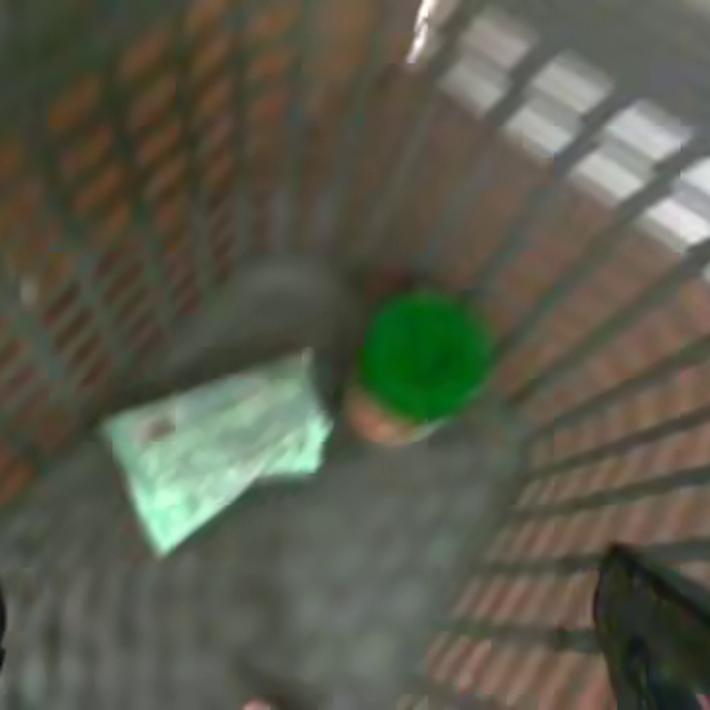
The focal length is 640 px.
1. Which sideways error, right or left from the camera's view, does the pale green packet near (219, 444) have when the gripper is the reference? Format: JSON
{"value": "left"}
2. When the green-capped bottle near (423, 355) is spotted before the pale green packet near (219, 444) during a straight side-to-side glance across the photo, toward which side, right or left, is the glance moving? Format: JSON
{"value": "left"}
